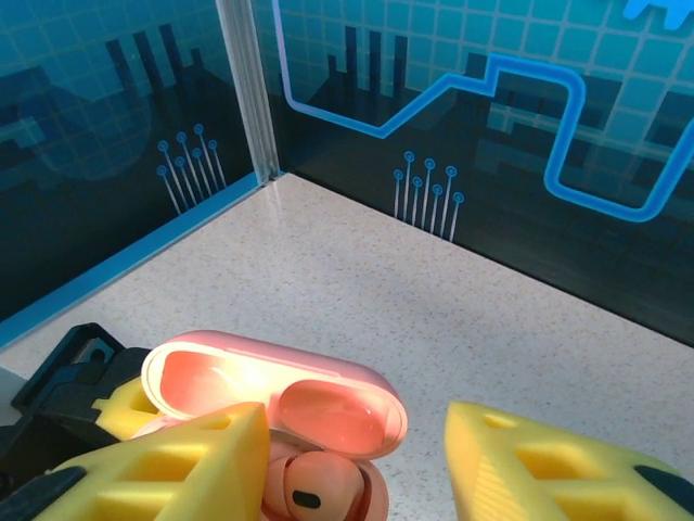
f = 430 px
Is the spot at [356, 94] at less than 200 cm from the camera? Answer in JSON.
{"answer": true}

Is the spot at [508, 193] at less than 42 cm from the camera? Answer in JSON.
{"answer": false}

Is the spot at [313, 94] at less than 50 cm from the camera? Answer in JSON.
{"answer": false}

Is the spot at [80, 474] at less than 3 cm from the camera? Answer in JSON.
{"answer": false}

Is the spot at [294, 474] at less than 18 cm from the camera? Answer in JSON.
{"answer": true}

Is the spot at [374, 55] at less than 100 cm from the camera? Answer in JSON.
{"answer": true}

